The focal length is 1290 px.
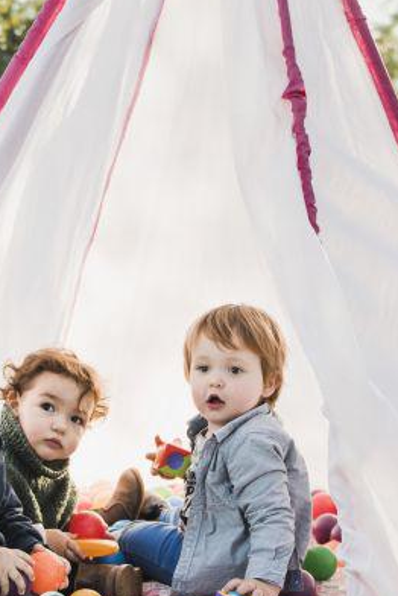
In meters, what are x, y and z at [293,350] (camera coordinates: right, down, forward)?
(0.39, 0.22, 5.37)

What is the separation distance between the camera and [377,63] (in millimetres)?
3806

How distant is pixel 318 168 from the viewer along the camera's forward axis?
355cm

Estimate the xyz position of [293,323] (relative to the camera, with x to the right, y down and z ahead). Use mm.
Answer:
(240, 64, 3294)

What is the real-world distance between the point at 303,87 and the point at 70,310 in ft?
6.49

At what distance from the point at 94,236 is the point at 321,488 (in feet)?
4.50

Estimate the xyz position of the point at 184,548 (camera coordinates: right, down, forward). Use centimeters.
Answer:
(-5, 79, 406)

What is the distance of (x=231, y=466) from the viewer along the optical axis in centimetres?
396

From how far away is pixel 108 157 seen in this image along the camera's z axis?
4.86 meters

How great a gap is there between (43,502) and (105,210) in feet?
4.39

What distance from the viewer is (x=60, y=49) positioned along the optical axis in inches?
141

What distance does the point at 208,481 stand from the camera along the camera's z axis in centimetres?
403

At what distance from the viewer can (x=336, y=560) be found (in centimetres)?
449

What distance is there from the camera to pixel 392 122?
3799mm

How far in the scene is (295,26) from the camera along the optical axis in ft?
12.1

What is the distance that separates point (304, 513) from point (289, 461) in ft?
0.58
